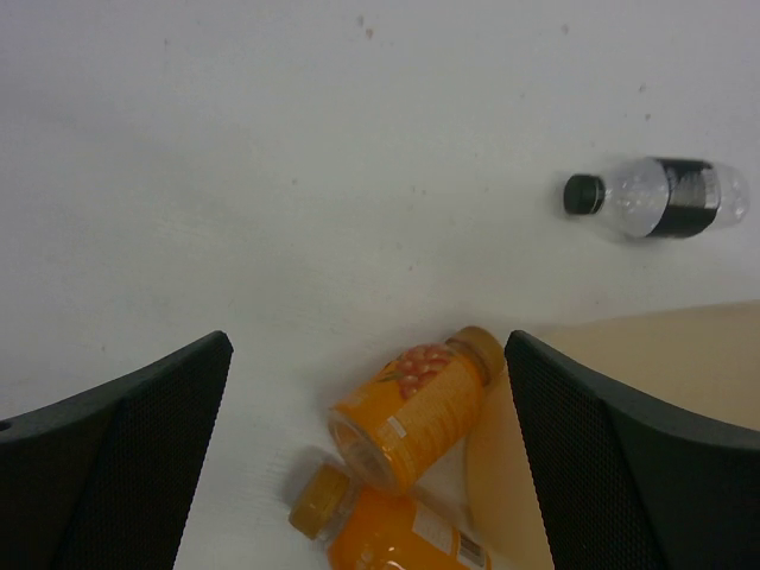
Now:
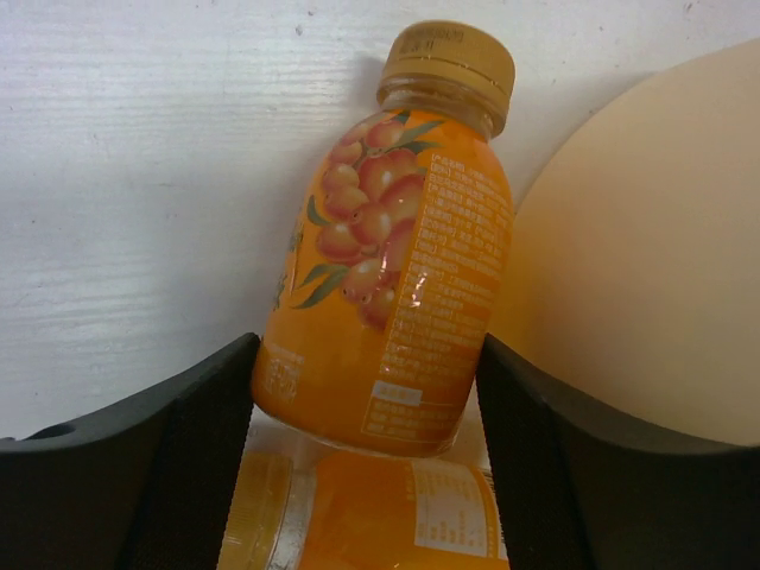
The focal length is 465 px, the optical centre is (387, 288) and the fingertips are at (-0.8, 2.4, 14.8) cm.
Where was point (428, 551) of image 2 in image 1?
[417, 536]
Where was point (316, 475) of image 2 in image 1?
[358, 494]
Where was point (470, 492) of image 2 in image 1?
[446, 524]
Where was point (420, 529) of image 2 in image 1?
[415, 525]
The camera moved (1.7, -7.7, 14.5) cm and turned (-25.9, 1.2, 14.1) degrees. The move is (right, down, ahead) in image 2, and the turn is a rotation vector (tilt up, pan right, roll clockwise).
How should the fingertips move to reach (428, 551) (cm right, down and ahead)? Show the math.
Match in image 1: (417, 536)
Lens distortion: small
Without the rotation = (417, 536) rotated by (25.9, -1.2, -14.1) degrees = (433, 296)
Shift in y = 296 - 551 = -255 px
Pixels from centre = 296 - 288 = 8 px
Depth = (focal length × move down - pixels from centre × move ahead) / shift = (465 × (-7.7) - 8 × 14.5) / (-255) = (-3580.5 - 116) / (-255) = -3696.5 / (-255) = 14.5 cm
Right of the camera = (x - centre x) × depth / focal length = (428 - 387) × 14.5 / 465 = 1.3 cm
Down from the camera = (y - centre y) × depth / focal length = (551 - 288) × 14.5 / 465 = 8.2 cm
From the fingertips = (right, down, depth) - fingertips = (1.3, 8.2, 14.5) - (-0.8, 2.4, 14.8) = (2.1, 5.8, -0.3) cm
Would closing now pinch that exact spot? no
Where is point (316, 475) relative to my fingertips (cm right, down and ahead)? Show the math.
Match in image 1: (358, 494)
Lens distortion: small
Without the rotation = (358, 494) rotated by (25.9, -1.2, -14.1) degrees = (373, 276)
Shift in y = 276 - 475 = -199 px
Pixels from centre = 276 - 288 = -12 px
Depth = (focal length × move down - pixels from centre × move ahead) / shift = (465 × (-7.7) - (-12) × 14.5) / (-199) = (-3580.5 - (-174)) / (-199) = -3406.5 / (-199) = 17.1 cm
Right of the camera = (x - centre x) × depth / focal length = (316 - 387) × 17.1 / 465 = -2.6 cm
Down from the camera = (y - centre y) × depth / focal length = (475 - 288) × 17.1 / 465 = 6.9 cm
From the fingertips = (right, down, depth) - fingertips = (-2.6, 6.9, 17.1) - (-0.8, 2.4, 14.8) = (-1.8, 4.5, 2.3) cm
Would closing now pinch that exact spot? no
